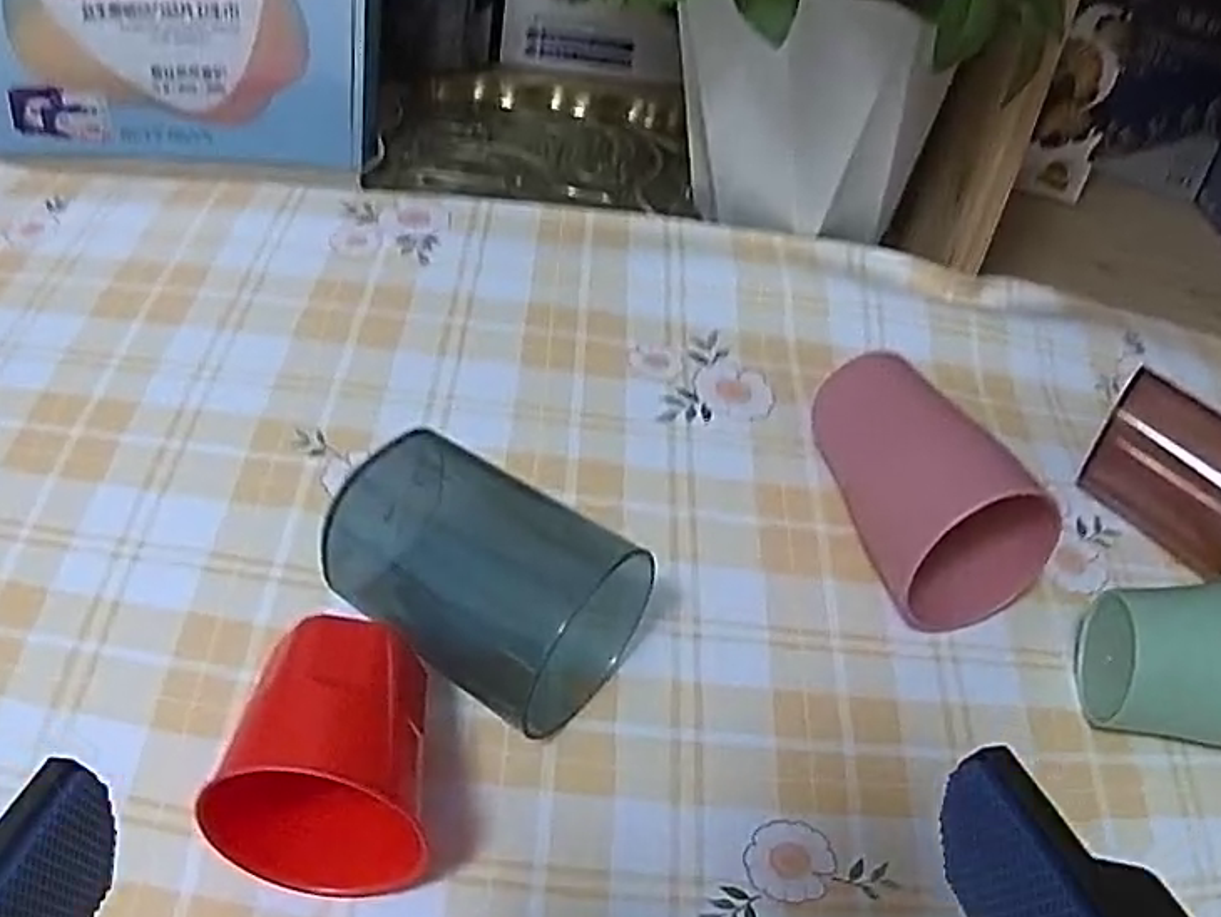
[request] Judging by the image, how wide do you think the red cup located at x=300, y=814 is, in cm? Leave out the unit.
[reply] 6
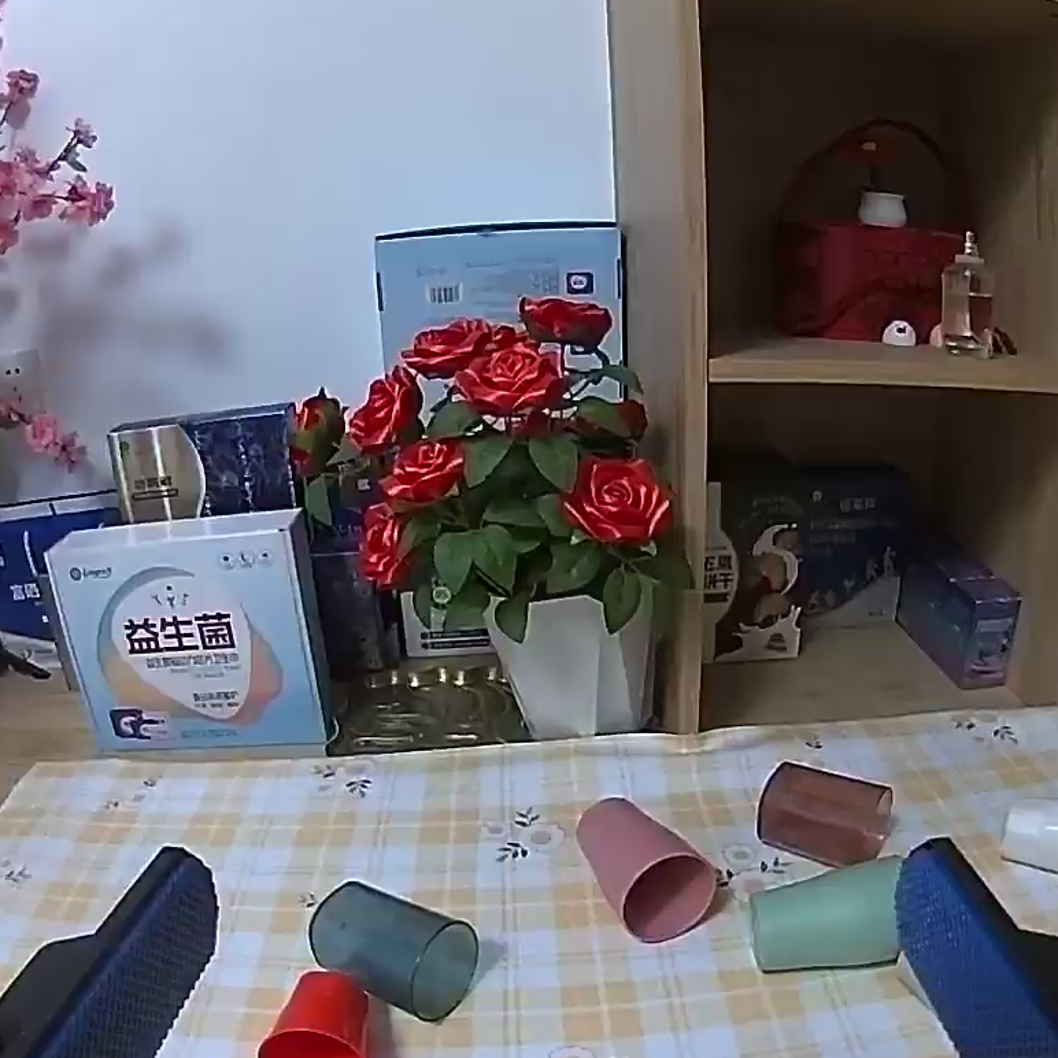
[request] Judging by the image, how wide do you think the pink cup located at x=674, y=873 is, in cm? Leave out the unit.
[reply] 6
